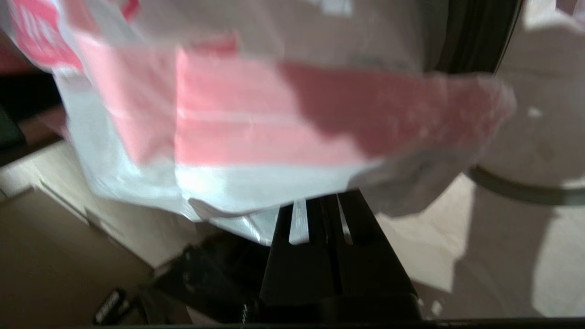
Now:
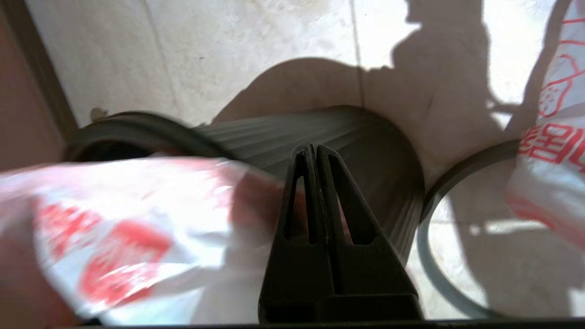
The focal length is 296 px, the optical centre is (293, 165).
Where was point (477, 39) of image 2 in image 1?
out of view
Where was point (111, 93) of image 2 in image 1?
out of view
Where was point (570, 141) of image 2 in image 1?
out of view
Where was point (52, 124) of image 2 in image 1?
out of view
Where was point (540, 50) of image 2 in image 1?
out of view
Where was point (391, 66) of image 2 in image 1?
out of view
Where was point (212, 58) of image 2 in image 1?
out of view
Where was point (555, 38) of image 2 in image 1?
out of view
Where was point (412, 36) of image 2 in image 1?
out of view
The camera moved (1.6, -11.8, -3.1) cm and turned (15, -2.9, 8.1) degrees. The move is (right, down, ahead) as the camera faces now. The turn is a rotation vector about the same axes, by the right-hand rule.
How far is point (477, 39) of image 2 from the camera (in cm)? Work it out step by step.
Same point in image 1: out of view, so can't triangulate
Depth by eye ≈ 28.1 cm
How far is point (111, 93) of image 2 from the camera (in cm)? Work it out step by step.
Same point in image 1: out of view, so can't triangulate
Depth by eye ≈ 53.4 cm
